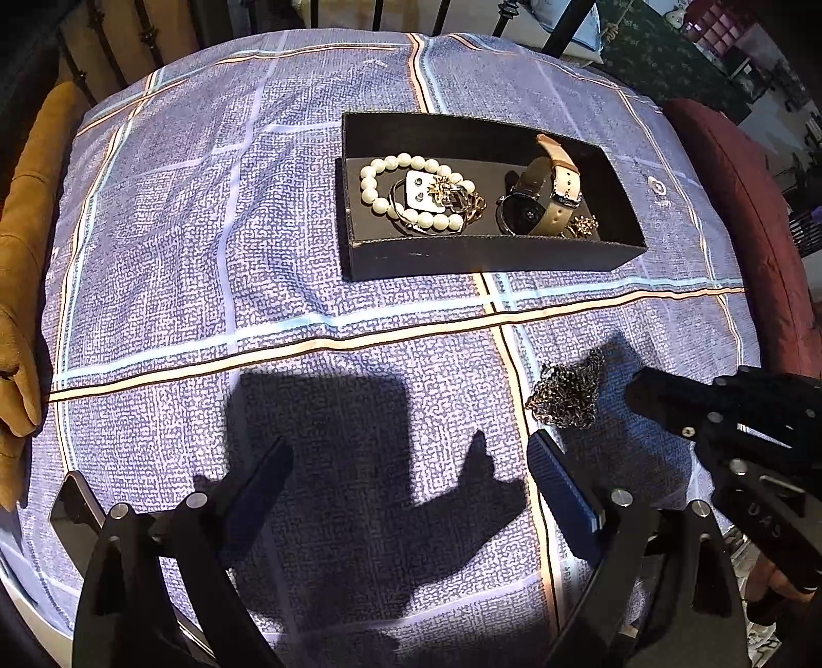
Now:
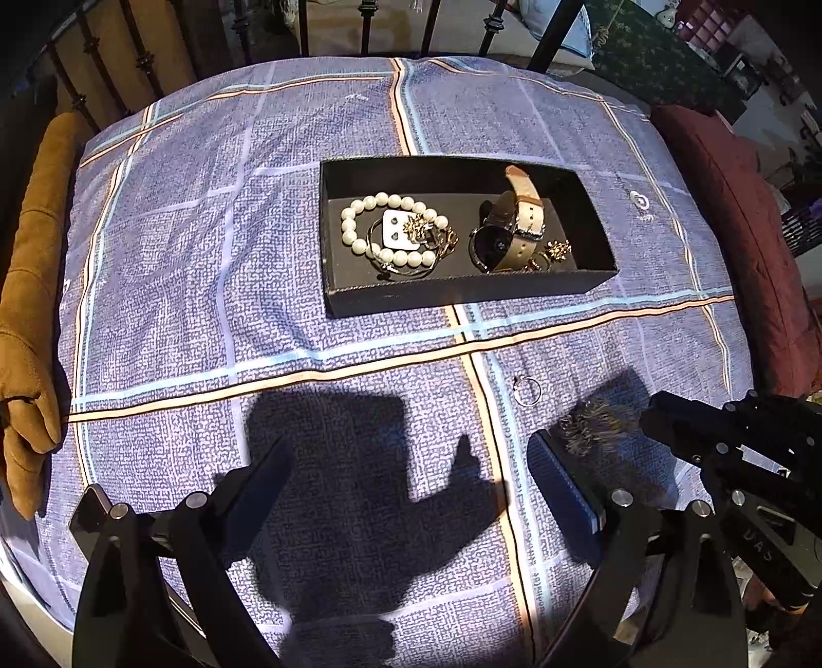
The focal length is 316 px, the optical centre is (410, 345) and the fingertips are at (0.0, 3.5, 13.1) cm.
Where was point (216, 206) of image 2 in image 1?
[220, 163]
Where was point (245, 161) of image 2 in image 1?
[254, 120]
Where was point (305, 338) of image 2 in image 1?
[318, 302]
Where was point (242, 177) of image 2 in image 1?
[251, 134]
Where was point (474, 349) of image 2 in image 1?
[504, 321]
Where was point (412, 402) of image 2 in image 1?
[439, 376]
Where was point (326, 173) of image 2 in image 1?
[347, 125]
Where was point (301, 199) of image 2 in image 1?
[316, 157]
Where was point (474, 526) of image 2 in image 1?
[504, 517]
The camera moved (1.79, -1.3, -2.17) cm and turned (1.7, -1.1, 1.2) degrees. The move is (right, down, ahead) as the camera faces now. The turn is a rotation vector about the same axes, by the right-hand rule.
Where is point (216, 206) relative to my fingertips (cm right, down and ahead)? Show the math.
Match in image 1: (220, 163)
Lens distortion: too large to triangulate
Depth ≈ 19.4 cm
Right of the camera ≈ -15.1 cm
Down from the camera ≈ -10.9 cm
Offset = (right, down, depth) - fingertips = (-15.1, -10.9, 19.4) - (0.0, 3.5, 13.1) = (-15.1, -14.4, 6.3) cm
Is that point where the fingertips would close? no
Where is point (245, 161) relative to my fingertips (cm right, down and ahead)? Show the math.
Match in image 1: (254, 120)
Lens distortion: too large to triangulate
Depth ≈ 20.9 cm
Right of the camera ≈ -14.1 cm
Down from the camera ≈ -15.7 cm
Offset = (right, down, depth) - fingertips = (-14.1, -15.7, 20.9) - (0.0, 3.5, 13.1) = (-14.1, -19.2, 7.8) cm
Is that point where the fingertips would close? no
